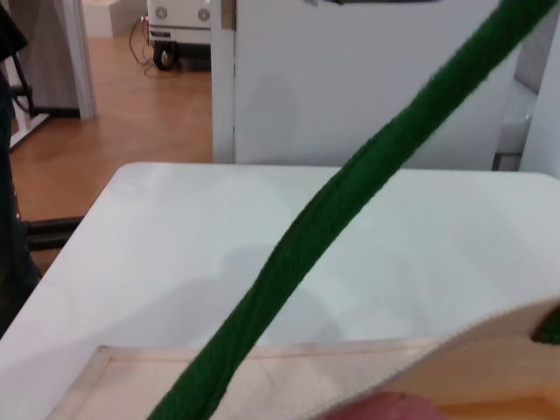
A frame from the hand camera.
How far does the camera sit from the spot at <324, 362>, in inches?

14.5 inches

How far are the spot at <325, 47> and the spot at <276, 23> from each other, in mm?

64 millimetres

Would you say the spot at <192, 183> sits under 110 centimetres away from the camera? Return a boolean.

True

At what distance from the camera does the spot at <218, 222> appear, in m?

0.530 metres

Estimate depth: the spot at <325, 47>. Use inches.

24.5 inches

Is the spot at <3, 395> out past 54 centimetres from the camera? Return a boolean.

False

